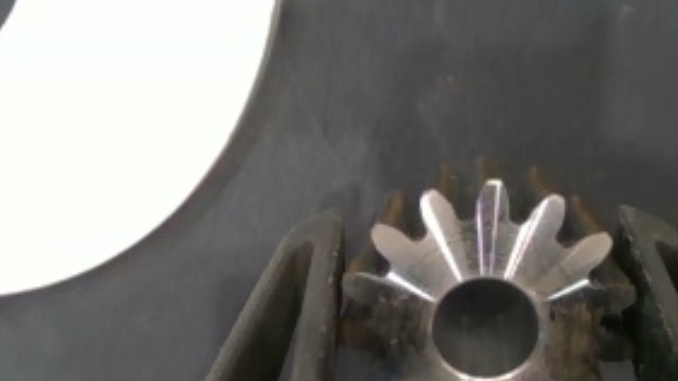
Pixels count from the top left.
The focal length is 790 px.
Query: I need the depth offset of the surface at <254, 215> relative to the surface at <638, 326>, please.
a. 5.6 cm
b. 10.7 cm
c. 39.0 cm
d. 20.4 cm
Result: a
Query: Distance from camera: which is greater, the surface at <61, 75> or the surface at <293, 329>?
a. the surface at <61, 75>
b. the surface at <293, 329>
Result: a
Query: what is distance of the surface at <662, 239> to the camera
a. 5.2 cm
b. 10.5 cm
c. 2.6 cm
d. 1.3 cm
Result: b
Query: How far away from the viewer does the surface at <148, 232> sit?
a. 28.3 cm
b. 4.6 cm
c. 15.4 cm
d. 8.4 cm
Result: c
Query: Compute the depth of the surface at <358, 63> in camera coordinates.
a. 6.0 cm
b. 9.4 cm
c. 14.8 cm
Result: c
